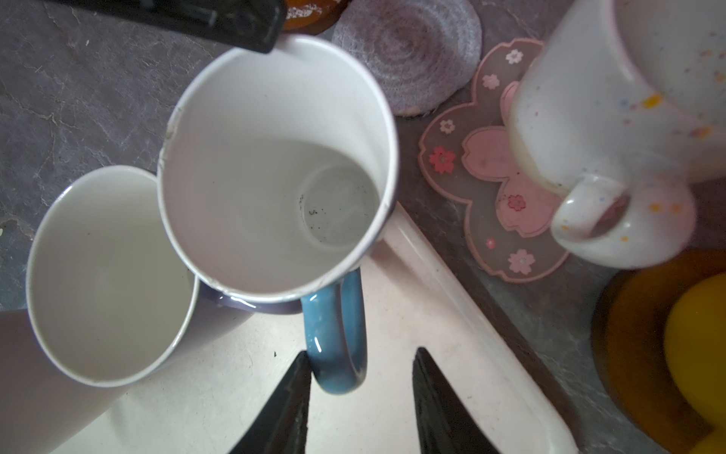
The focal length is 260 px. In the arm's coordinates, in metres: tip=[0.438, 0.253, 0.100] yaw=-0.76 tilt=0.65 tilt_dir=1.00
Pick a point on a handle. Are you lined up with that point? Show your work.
Handle: pixel (337, 342)
Where the gripper would land if lowered vertically: (360, 367)
Error right in the picture: about -0.006 m
Error up in the picture: about 0.011 m
Picture right, in the arm's axes = (cos(yaw), sin(yaw)) = (cos(-0.76), sin(-0.76)) = (0.725, -0.689)
Picture up, in the arm's axes = (-sin(yaw), cos(yaw)) = (0.689, 0.725)
Move = error right * picture right + error up * picture up = -0.006 * (0.725, -0.689) + 0.011 * (0.689, 0.725) = (0.003, 0.012) m
Target = tip + move = (0.438, 0.253) + (0.003, 0.012) = (0.441, 0.265) m
Distance to move = sqrt(0.003^2 + 0.012^2) = 0.012 m
Lined up (within 0.02 m)? 0.012 < 0.02, so yes
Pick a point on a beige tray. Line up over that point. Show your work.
Beige tray: pixel (220, 393)
Where the gripper would land if lowered vertically: (360, 367)
Error right in the picture: about -0.113 m
Error up in the picture: about -0.051 m
Picture right, in the arm's axes = (cos(yaw), sin(yaw)) = (cos(-0.76), sin(-0.76)) = (0.725, -0.689)
Picture up, in the arm's axes = (-sin(yaw), cos(yaw)) = (0.689, 0.725)
Move = error right * picture right + error up * picture up = -0.113 * (0.725, -0.689) + (-0.051) * (0.689, 0.725) = (-0.117, 0.041) m
Target = tip + move = (0.438, 0.253) + (-0.117, 0.041) = (0.321, 0.294) m
Distance to move = sqrt((-0.117)^2 + 0.041^2) = 0.124 m
Lined up before moving (within 0.02 m)? 0.124 >= 0.02, so no
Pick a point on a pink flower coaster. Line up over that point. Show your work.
Pink flower coaster: pixel (487, 164)
Where the gripper would land if lowered vertically: (360, 367)
Error right in the picture: about 0.076 m
Error up in the picture: about 0.100 m
Picture right, in the arm's axes = (cos(yaw), sin(yaw)) = (cos(-0.76), sin(-0.76)) = (0.725, -0.689)
Picture up, in the arm's axes = (-sin(yaw), cos(yaw)) = (0.689, 0.725)
Move = error right * picture right + error up * picture up = 0.076 * (0.725, -0.689) + 0.100 * (0.689, 0.725) = (0.124, 0.020) m
Target = tip + move = (0.438, 0.253) + (0.124, 0.020) = (0.562, 0.273) m
Distance to move = sqrt(0.124^2 + 0.020^2) = 0.126 m
Lined up before moving (within 0.02 m)? 0.126 >= 0.02, so no
